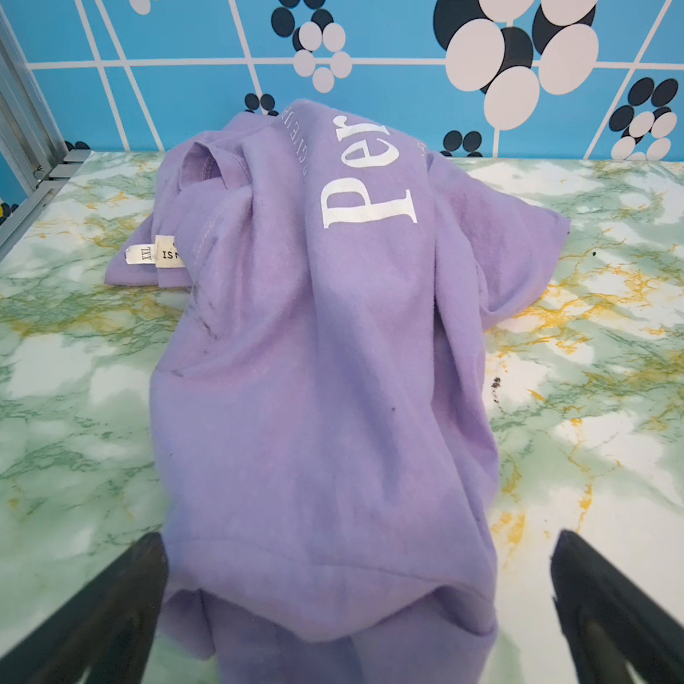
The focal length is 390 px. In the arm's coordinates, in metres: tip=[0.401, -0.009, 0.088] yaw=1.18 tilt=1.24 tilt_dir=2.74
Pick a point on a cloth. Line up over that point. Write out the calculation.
Cloth: at (318, 396)
Where the gripper would land: (351, 575)
Gap right in the image ≈ -0.013 m
Gap up in the image ≈ 0.060 m
Image right, in the arm's axes = (cos(yaw), sin(yaw)) = (cos(1.18), sin(1.18)) = (0.381, 0.925)
Image up, in the arm's axes = (-sin(yaw), cos(yaw)) = (-0.925, 0.381)
Move = gap right × image right + gap up × image up = -0.013 × (0.381, 0.925) + 0.060 × (-0.925, 0.381) = (-0.060, 0.011) m
Target = tip + move = (0.401, -0.009) + (-0.060, 0.011) = (0.341, 0.002) m
Distance to move = √((-0.060)² + 0.011²) = 0.061 m
Lined up before the move (within 0.02 m)? 0.061 ≥ 0.02, so no
